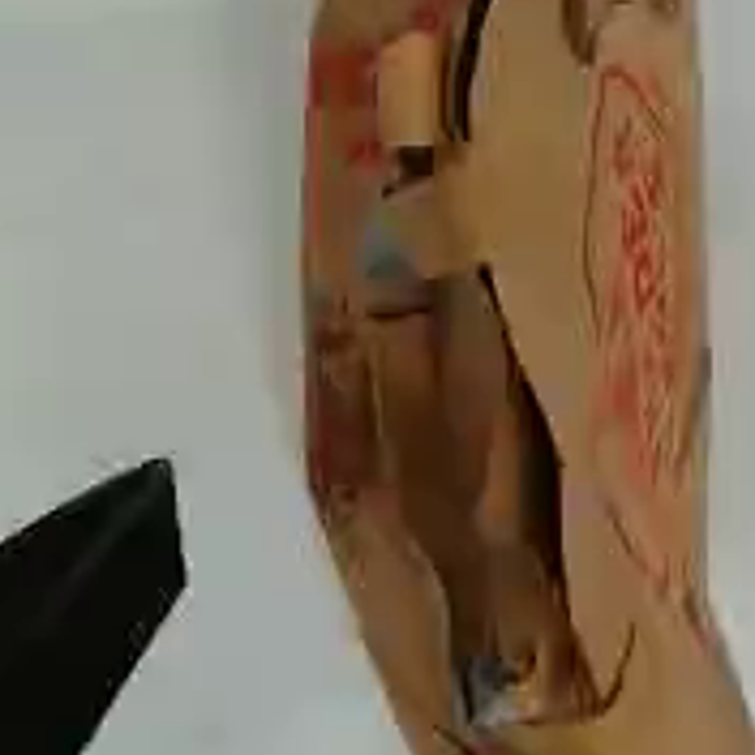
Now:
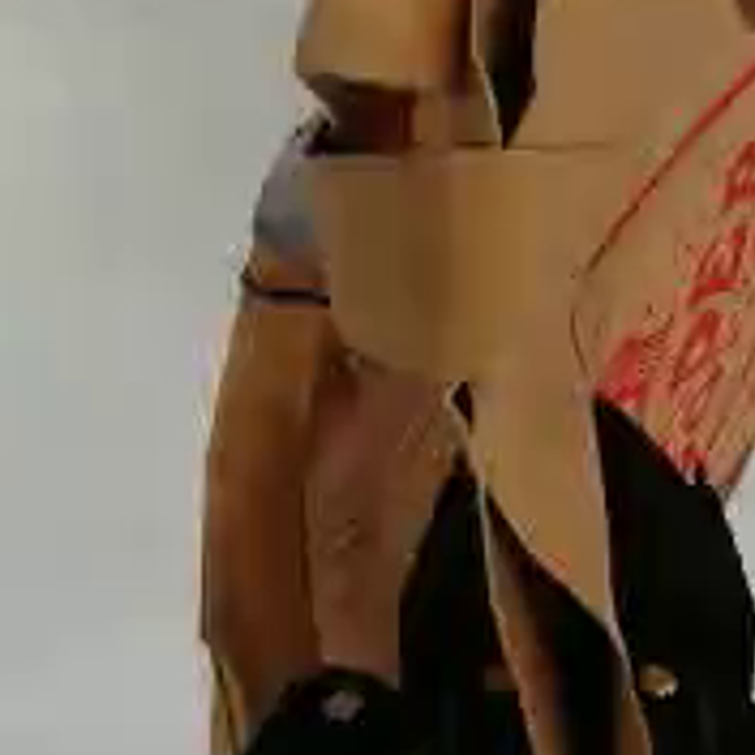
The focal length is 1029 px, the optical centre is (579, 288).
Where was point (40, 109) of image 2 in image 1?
[41, 316]
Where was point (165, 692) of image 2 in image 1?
out of view
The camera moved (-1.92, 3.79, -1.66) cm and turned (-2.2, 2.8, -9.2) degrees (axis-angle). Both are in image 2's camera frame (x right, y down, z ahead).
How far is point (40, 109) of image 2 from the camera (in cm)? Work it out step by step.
Same point in image 1: (41, 316)
Lens distortion: small
Corrected for the turn = (41, 316) rotated by (2.2, -2.8, 9.2) degrees = (-20, 184)
Disparity in y = 184 - 109 = 75 px
Pixels from centre = 184 - 288 = -104 px
Depth = (focal length * move down - pixels from centre * move ahead) / disparity = (1029 * 3.79 - (-104) * (-1.66)) / 75 = (3899.91 - 172.64) / 75 = 3727.27 / 75 = 49.7 cm
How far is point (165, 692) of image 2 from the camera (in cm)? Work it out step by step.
Same point in image 1: out of view, so can't triangulate
Estimated depth ~ 55.2 cm
